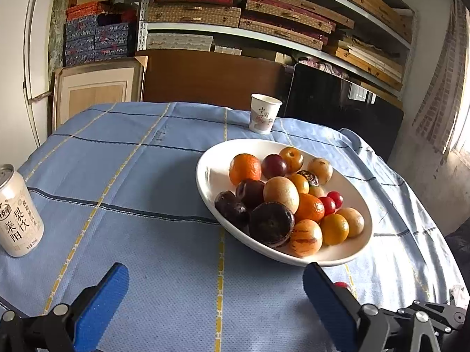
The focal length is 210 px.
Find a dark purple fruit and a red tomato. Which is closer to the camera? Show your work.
Dark purple fruit: pixel (271, 220), depth: about 18.6 cm
Red tomato: pixel (333, 195), depth: about 27.7 cm
Depths: 18.6 < 27.7
Answer: dark purple fruit
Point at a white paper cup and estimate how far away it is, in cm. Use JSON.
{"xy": [265, 107], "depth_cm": 42.8}
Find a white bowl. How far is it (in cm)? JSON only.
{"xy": [211, 171], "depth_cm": 28.6}
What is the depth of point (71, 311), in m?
0.062
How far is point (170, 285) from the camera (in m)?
0.183
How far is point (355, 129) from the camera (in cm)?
115.7
